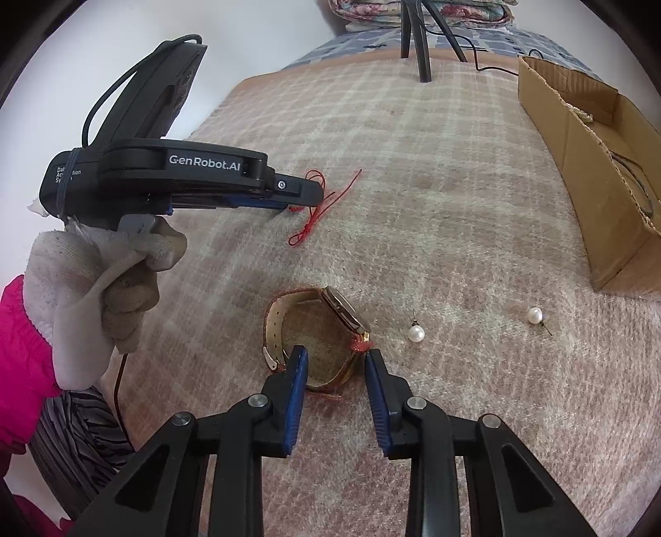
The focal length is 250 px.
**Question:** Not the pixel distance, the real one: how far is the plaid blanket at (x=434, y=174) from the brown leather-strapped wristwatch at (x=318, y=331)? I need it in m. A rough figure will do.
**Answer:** Somewhere around 0.14 m.

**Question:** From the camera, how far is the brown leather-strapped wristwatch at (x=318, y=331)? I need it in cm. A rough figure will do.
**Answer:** Estimated at 14 cm.

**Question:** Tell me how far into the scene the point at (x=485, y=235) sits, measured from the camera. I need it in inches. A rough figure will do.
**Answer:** The point at (x=485, y=235) sits about 5 in away.

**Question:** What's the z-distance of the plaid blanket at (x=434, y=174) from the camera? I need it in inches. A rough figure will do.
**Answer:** That's 6 in.

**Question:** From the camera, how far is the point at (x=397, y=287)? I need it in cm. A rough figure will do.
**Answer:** Around 14 cm.

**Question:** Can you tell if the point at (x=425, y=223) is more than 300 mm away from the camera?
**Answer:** No.

